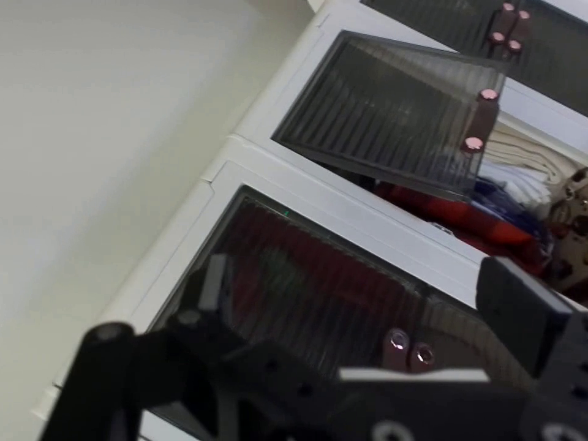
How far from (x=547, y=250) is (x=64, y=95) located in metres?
0.827

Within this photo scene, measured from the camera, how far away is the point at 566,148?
573mm

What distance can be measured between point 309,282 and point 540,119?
387 millimetres

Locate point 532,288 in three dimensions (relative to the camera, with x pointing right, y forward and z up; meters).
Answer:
(0.070, 0.138, -0.020)

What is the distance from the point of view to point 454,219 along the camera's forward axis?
59.3cm

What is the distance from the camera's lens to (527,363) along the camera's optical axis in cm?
13.6

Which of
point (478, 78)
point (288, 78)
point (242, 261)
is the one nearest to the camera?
point (242, 261)

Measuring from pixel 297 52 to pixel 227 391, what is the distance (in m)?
0.504

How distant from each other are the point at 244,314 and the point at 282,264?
5.9 cm

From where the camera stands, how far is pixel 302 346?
37.6 centimetres

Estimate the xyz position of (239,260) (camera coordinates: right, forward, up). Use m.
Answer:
(-0.048, 0.396, -0.035)

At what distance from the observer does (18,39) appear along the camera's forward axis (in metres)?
0.873

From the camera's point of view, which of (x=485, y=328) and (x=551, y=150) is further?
(x=551, y=150)

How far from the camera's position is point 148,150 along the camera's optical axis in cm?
78.0

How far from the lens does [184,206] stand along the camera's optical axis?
1.284 ft

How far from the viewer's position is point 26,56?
850 millimetres

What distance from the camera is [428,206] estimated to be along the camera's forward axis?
1.926 feet

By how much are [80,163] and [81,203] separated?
0.083m

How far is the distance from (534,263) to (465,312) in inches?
8.26

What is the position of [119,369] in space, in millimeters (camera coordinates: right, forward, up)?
(-37, 93, -31)

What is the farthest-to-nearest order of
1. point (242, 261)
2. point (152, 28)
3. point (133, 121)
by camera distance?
point (152, 28) → point (133, 121) → point (242, 261)

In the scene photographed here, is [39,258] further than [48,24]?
No

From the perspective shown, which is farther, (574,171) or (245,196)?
(574,171)
